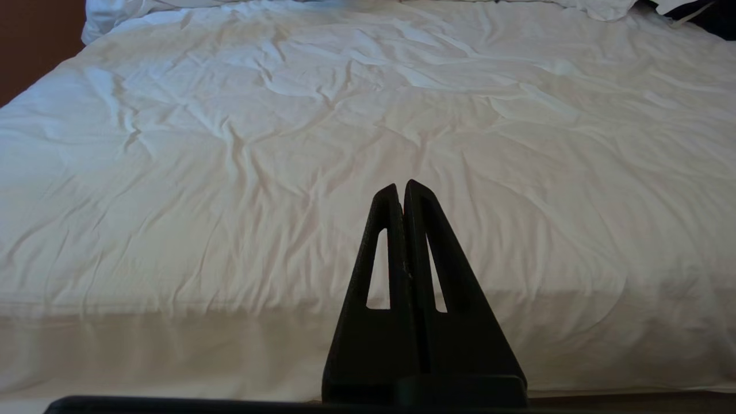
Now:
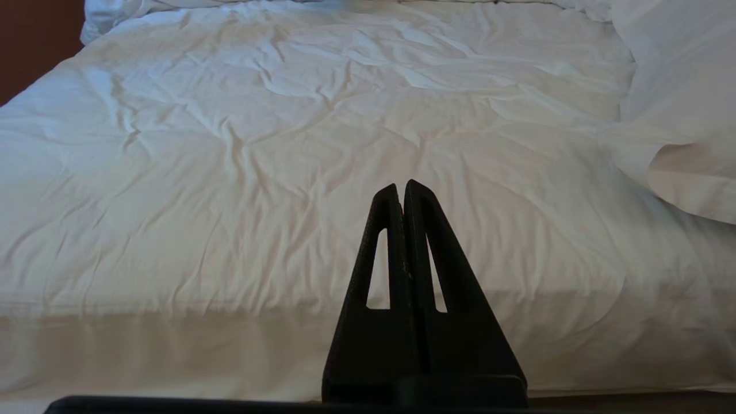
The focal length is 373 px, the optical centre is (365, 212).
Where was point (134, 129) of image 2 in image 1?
[135, 129]
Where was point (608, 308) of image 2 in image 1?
[609, 308]
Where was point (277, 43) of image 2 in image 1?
[278, 43]
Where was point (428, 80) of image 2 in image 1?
[429, 79]
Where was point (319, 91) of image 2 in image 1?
[320, 90]
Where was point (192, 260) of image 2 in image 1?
[192, 260]
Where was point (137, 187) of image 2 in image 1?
[138, 187]
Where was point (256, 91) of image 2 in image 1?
[257, 90]
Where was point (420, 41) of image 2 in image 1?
[421, 40]
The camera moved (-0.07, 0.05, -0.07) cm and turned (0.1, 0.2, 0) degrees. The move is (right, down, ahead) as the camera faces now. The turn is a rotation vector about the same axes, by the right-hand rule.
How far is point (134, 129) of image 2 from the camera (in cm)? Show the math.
Match in image 1: (135, 129)
Lens distortion: small
With the camera's turn undone = (135, 129) rotated by (-0.1, -0.2, 0) degrees = (133, 130)
Disparity in x = 133 - 134 = -1 px, too small to triangulate
Depth by eye: about 65.1 cm
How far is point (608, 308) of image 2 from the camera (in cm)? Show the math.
Match in image 1: (609, 308)
Lens distortion: small
With the camera's turn undone = (609, 308) rotated by (-0.1, -0.2, 0) degrees = (607, 308)
Disparity in x = 607 - 608 = -1 px, too small to triangulate
Depth by eye: about 43.6 cm
